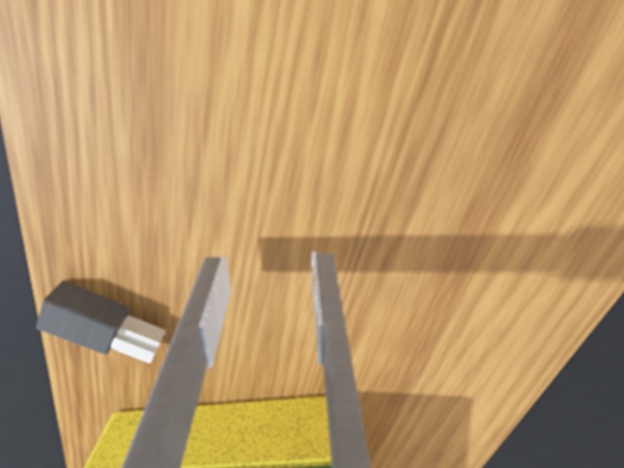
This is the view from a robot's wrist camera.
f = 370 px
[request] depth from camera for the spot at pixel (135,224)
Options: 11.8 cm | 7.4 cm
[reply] 11.8 cm
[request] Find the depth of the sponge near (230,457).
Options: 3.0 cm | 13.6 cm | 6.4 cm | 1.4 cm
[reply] 13.6 cm
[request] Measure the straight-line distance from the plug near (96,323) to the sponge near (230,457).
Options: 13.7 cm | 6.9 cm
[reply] 6.9 cm
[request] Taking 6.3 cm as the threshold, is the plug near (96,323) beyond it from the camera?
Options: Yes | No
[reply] Yes
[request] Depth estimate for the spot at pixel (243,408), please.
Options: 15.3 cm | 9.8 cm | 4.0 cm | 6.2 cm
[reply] 15.3 cm
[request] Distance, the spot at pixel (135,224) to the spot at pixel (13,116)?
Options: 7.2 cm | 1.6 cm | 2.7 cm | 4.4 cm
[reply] 4.4 cm
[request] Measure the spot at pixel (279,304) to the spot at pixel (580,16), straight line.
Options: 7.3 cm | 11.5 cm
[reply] 11.5 cm
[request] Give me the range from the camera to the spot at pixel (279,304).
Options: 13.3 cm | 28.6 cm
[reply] 13.3 cm
